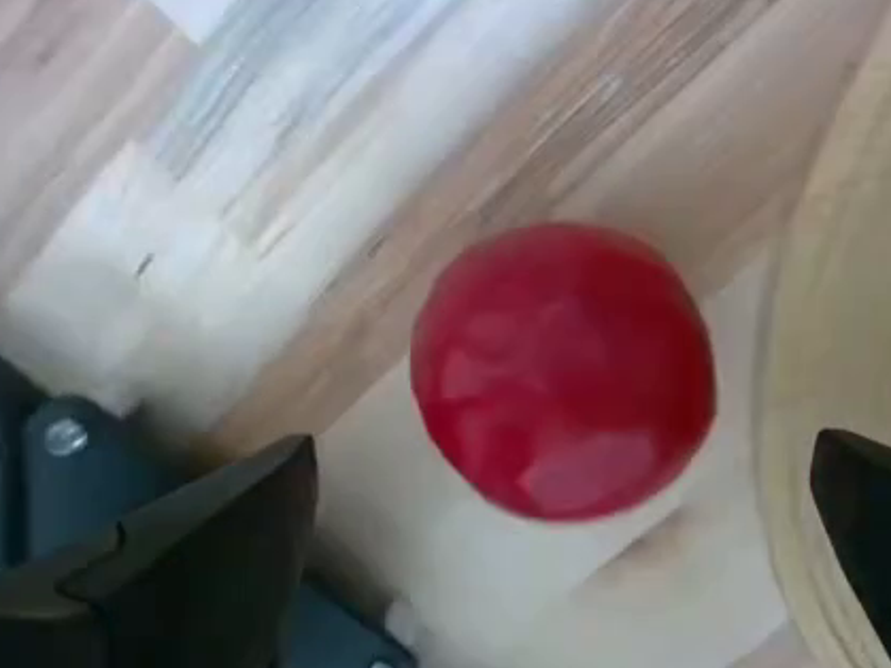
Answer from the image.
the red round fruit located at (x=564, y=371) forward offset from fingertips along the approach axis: 3.0 cm
